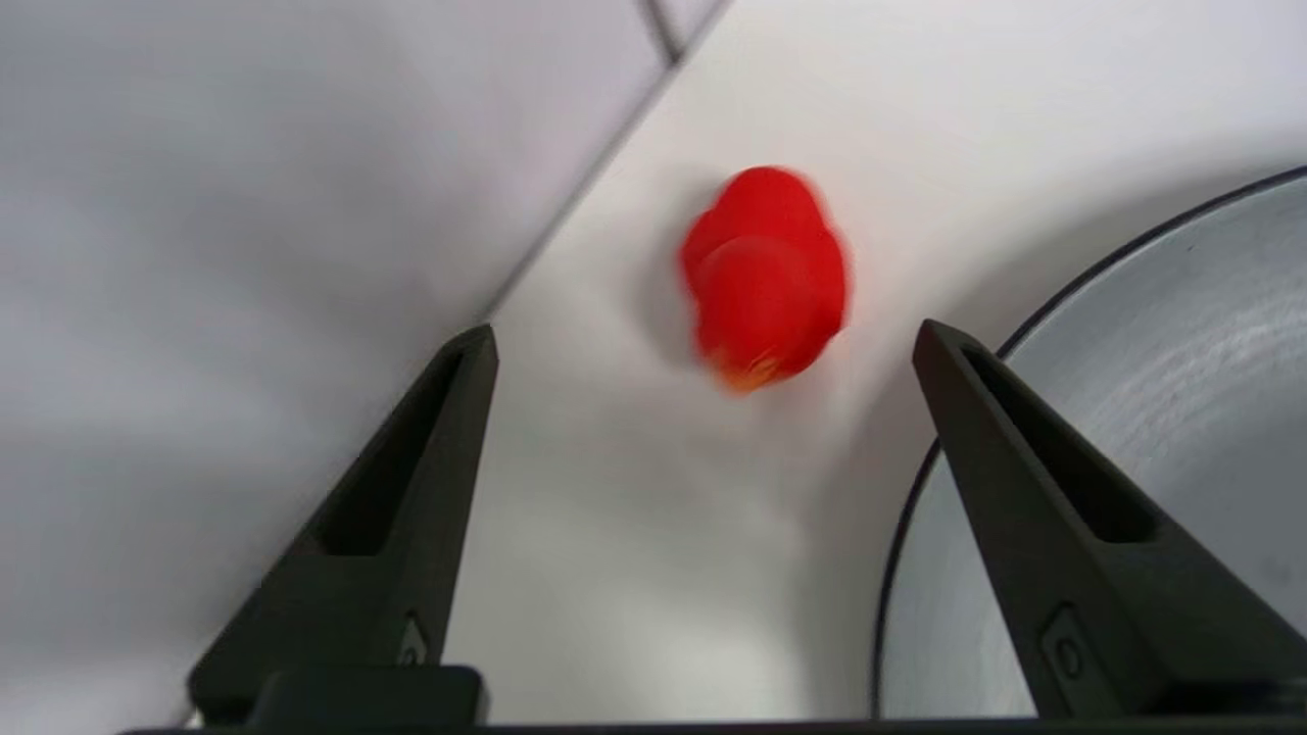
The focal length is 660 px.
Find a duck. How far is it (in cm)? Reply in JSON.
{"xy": [765, 276], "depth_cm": 14.2}
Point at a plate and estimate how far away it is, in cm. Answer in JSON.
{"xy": [1174, 429], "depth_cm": 14.5}
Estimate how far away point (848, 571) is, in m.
0.167
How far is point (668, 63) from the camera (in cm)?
20.6
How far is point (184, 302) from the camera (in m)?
0.137
